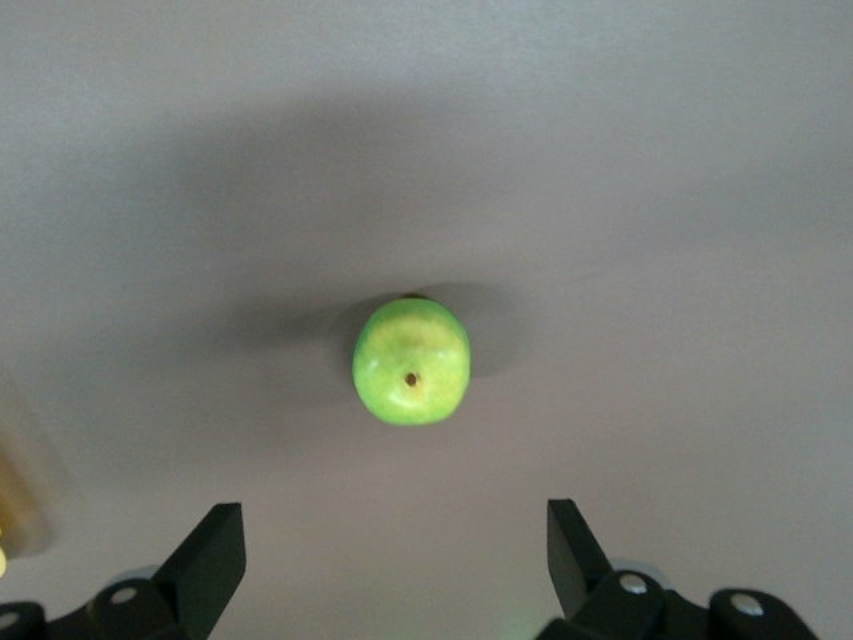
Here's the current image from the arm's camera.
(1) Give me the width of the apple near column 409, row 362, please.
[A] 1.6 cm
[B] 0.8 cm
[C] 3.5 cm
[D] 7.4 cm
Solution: D
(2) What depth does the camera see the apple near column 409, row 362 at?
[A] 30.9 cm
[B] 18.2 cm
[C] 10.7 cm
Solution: A
